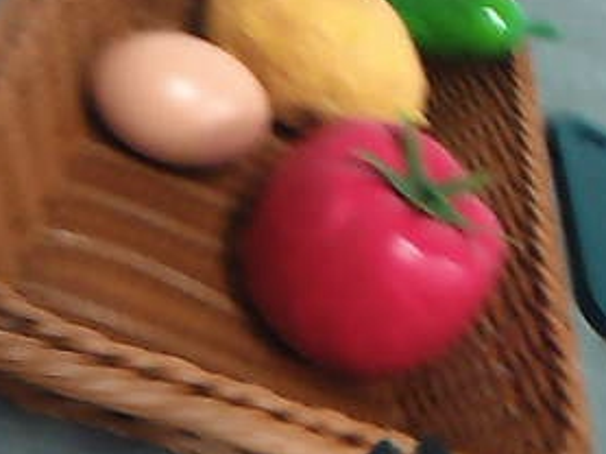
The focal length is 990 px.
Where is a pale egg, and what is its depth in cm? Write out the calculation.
Location: (179, 94)
Opposite edges: (92, 99), (269, 99)
Apparent size = 269 − 92 = 177 px
Actual size ≈ 5.8 cm
Depth = focal length × actual size ÷ apparent size = 990 × 5.8 ÷ 177 = 32.4 cm
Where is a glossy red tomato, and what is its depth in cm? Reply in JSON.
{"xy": [369, 252], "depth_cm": 27.6}
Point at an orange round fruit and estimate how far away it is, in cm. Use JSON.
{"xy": [314, 36], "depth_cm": 35.4}
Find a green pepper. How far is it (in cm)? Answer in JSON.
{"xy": [456, 16], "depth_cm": 41.6}
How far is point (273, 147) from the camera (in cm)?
38.0
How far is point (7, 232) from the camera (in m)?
0.28
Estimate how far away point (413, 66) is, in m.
0.38
